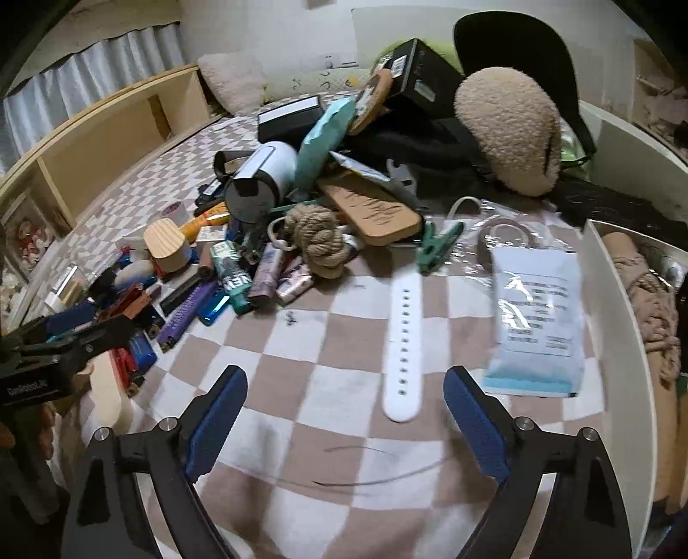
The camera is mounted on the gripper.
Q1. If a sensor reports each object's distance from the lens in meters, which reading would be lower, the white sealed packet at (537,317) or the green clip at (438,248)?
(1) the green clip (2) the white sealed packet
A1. (2)

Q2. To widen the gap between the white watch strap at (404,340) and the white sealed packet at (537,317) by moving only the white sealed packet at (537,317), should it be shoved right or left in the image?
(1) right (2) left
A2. (1)

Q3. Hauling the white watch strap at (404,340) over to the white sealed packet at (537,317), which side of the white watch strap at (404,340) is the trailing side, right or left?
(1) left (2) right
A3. (1)

